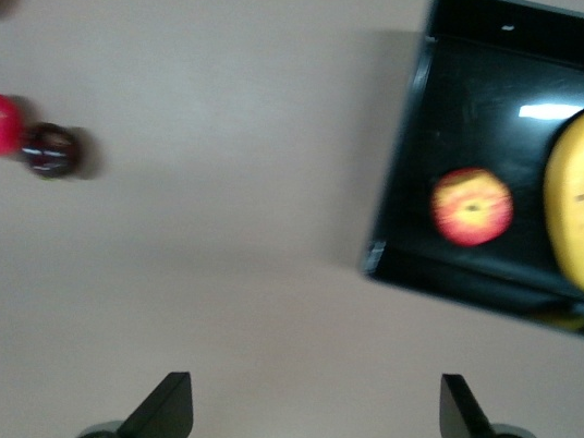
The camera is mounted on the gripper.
### Sweeping your gaze from the left side of the picture, which of the banana at (582, 147) or the apple at (471, 199) would you notice earlier?
the apple

### If a plan requires the apple at (471, 199) to be right of the gripper in the camera view, is that requirement met?
yes

